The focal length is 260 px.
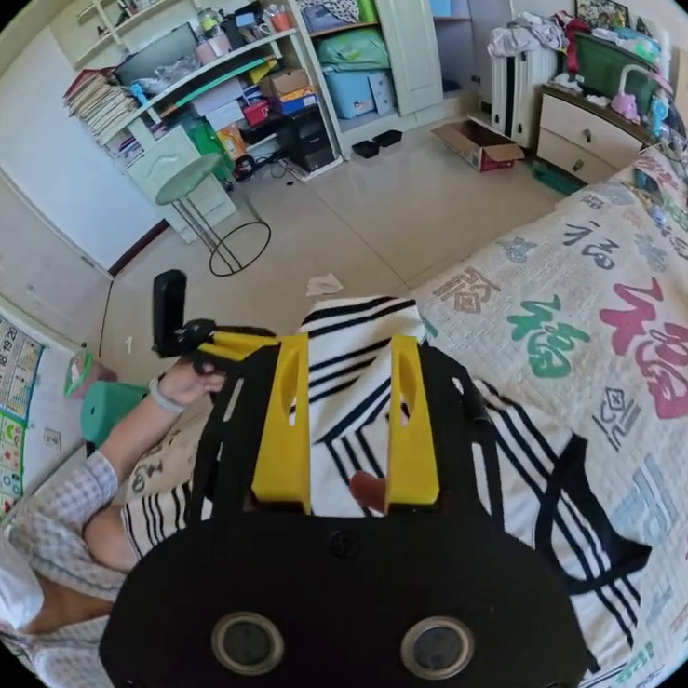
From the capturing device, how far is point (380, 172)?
3.860 feet

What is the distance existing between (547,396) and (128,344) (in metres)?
1.726

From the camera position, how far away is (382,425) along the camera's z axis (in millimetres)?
231

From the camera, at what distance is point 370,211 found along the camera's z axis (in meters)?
1.051

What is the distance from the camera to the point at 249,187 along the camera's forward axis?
1.456 metres

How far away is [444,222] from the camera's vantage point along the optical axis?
3.027ft

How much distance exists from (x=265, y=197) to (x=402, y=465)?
63.14 inches

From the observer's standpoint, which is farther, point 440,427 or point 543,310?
point 543,310

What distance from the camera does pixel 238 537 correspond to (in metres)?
0.044

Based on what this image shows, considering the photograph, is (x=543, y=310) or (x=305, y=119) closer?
(x=543, y=310)

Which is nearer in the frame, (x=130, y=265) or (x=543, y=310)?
(x=543, y=310)

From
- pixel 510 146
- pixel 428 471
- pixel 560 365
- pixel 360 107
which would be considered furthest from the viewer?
pixel 360 107

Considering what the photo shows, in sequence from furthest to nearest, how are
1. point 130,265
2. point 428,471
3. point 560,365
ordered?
1. point 130,265
2. point 560,365
3. point 428,471

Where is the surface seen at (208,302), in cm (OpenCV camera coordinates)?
(-61.2, -18.7, 108.2)

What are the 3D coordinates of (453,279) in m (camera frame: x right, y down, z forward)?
(0.135, -0.078, 0.299)

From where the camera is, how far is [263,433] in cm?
7.2

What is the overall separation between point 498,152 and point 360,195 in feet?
2.249

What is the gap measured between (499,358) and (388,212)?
97.2 cm

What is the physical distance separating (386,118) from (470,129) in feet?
1.699

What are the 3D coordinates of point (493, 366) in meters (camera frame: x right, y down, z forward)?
(0.146, 0.022, 0.231)

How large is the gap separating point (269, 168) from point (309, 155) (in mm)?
470

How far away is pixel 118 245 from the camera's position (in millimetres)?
1532

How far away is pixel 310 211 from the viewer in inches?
45.36
